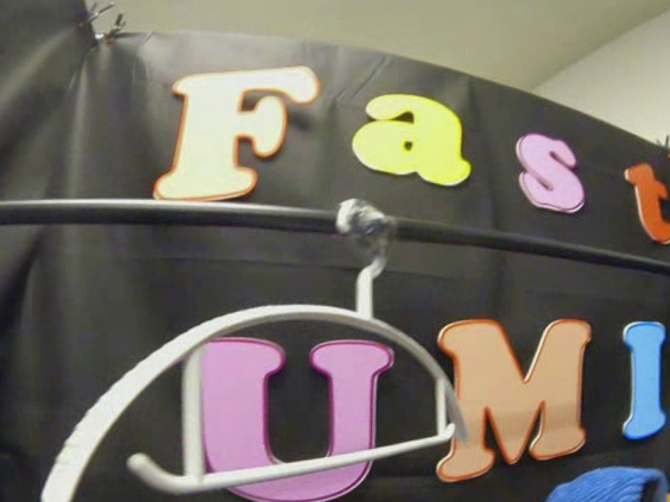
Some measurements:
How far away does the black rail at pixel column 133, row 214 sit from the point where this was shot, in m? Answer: 0.259 metres.
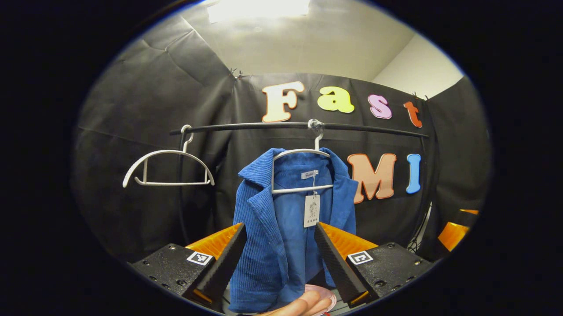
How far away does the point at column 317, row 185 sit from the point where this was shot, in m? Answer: 0.331 metres.
